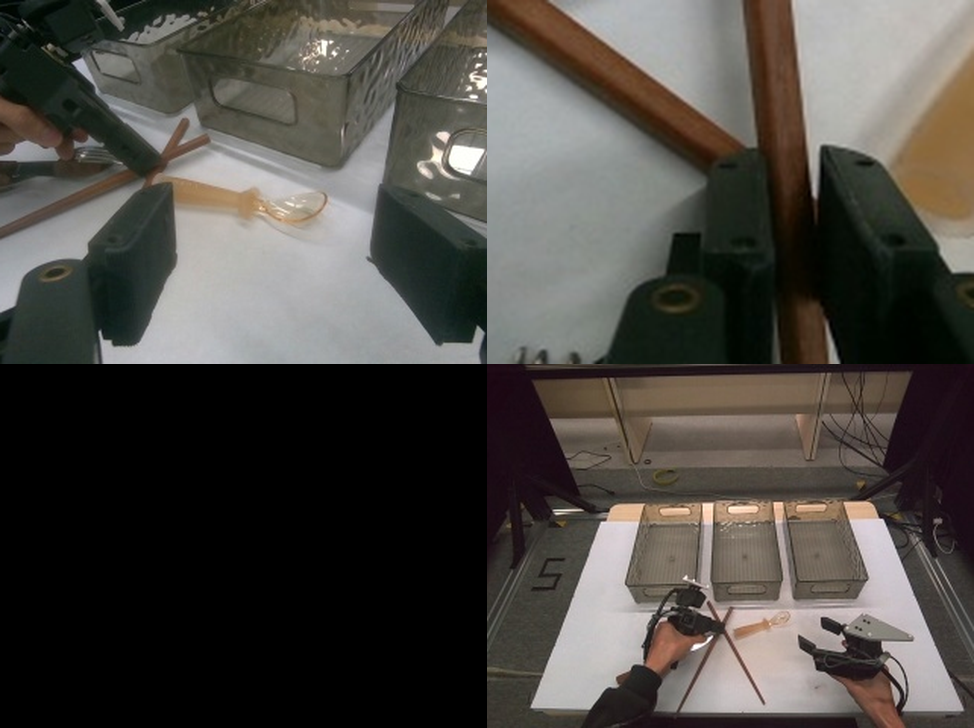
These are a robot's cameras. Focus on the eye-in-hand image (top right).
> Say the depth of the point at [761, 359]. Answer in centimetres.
7.5
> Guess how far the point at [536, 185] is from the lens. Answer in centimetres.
10.1
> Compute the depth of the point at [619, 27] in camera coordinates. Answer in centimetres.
11.0
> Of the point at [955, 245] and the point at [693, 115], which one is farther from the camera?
point at [955, 245]
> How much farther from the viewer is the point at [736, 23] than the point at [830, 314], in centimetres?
3.0
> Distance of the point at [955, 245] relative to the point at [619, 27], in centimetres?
8.5
